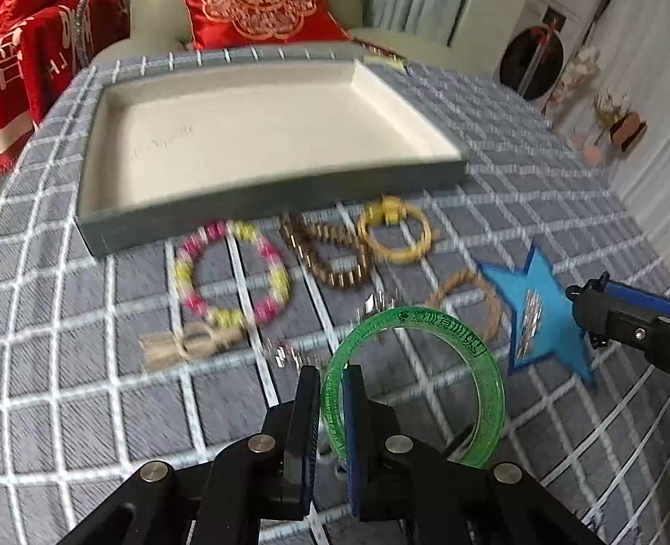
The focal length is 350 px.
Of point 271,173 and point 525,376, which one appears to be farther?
point 271,173

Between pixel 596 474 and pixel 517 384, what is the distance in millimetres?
94

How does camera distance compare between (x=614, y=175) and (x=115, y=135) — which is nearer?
(x=115, y=135)

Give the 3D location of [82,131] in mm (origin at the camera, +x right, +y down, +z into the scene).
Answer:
(-249, -143, 258)

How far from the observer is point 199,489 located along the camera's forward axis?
6.4cm

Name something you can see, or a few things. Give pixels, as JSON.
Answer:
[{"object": "translucent green bangle", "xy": [447, 334]}]

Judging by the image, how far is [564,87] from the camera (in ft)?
5.060

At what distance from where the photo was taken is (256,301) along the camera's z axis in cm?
18.6

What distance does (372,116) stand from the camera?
33.9 centimetres

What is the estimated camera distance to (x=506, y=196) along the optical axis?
1.003 ft

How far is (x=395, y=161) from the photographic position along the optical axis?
0.764 ft

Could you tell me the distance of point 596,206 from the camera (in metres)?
0.363

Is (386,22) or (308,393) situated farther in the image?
(386,22)

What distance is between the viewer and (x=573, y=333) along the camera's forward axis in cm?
22.0

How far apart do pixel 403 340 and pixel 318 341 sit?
0.048 metres

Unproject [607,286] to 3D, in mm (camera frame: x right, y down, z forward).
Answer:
(154, 6, 153)

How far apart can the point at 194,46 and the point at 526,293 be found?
87.4 centimetres

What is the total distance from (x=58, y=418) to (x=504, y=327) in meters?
0.270
